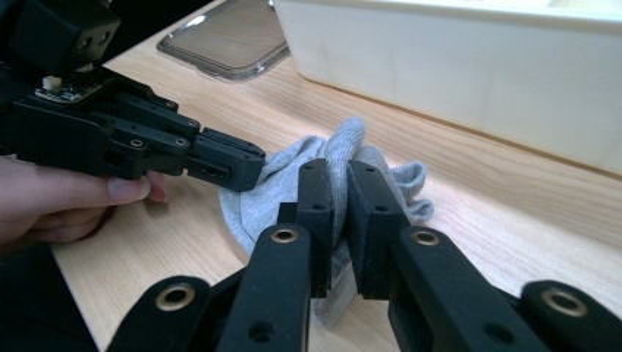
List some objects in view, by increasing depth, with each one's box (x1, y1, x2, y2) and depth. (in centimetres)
- white plastic bin: [274, 0, 622, 175]; 14.1 cm
- clear plastic lid: [158, 0, 289, 81]; 36.2 cm

